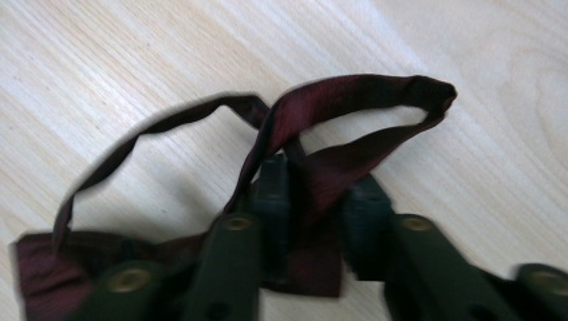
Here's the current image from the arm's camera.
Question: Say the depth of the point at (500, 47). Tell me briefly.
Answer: 11.3cm.

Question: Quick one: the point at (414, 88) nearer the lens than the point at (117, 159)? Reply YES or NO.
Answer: YES.

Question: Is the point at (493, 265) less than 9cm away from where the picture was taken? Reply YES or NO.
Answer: NO.

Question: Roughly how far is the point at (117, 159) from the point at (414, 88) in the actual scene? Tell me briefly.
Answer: It's about 12.1cm.

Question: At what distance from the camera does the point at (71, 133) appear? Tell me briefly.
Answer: 12.5cm, roughly.

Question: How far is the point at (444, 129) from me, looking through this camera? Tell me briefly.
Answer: The point at (444, 129) sits about 11.6cm away.

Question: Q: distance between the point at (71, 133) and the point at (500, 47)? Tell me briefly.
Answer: 18.0cm or so.

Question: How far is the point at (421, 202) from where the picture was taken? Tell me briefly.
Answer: It's 11.8cm away.

